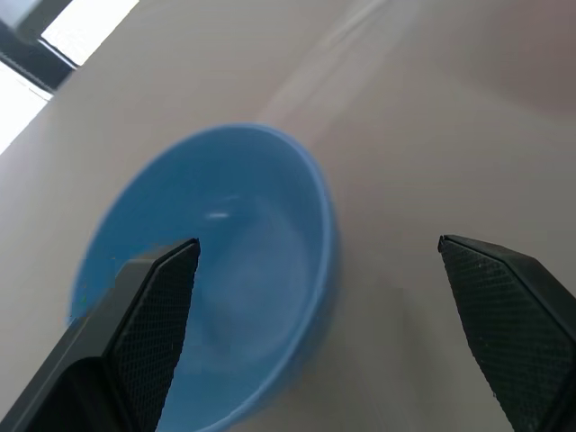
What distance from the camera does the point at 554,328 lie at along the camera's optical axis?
6.1 cm

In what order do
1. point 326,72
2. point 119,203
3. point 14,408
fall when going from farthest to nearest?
point 326,72
point 119,203
point 14,408

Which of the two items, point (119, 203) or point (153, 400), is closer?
point (153, 400)

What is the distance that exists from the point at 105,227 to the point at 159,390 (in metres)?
0.15

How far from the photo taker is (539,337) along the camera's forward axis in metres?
0.06

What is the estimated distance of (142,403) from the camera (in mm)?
65

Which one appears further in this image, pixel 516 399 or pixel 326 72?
pixel 326 72

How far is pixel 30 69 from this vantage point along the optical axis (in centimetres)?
76.1

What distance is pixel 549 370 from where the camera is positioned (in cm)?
6.2

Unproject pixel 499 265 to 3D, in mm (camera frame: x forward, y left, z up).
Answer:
(76, -46, -10)

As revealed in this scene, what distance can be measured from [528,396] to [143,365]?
0.241ft

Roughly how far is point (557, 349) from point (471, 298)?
0.093 ft

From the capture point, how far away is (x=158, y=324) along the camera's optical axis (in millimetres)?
73

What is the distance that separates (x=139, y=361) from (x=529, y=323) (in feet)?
0.24

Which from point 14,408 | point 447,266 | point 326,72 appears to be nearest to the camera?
point 14,408

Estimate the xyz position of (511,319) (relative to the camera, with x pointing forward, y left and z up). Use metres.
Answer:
(0.072, -0.046, -0.021)

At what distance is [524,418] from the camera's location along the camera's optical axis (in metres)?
0.07

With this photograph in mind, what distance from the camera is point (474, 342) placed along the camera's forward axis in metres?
0.09

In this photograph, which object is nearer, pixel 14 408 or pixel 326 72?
pixel 14 408

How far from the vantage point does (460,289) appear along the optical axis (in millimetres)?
94

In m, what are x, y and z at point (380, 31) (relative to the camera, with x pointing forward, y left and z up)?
(0.262, -0.069, 0.140)

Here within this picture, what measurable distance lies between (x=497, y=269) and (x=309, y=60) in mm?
256
